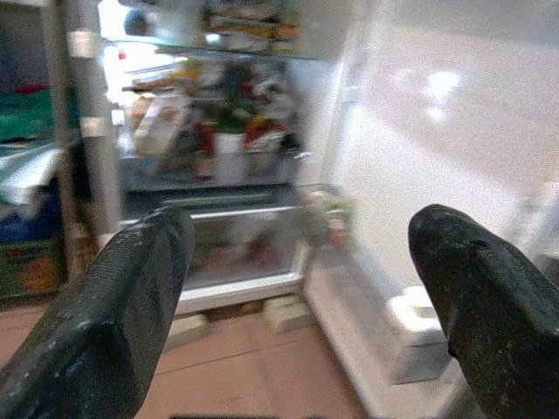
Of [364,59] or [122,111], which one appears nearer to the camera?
[364,59]

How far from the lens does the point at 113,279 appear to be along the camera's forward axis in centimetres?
6.4

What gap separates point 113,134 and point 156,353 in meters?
0.770

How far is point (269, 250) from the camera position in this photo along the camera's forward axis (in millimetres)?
998

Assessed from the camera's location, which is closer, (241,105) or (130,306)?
(130,306)

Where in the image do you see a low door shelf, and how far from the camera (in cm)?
[327,215], 74.5 cm

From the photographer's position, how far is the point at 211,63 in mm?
921

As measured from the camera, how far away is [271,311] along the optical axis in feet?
3.390

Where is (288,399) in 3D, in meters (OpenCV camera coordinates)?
(0.015, 0.462, 0.859)

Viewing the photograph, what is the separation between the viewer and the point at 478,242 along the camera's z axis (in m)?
0.076

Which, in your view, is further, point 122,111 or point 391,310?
point 122,111

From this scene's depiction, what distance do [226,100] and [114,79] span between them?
10.27 inches

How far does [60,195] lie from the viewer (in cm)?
87.4

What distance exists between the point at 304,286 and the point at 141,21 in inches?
29.79

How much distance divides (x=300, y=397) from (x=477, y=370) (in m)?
0.903

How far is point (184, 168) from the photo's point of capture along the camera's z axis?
0.893 m

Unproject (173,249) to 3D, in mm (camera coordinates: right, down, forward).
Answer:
(-26, 10, 84)

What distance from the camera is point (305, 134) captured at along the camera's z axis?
0.942 meters
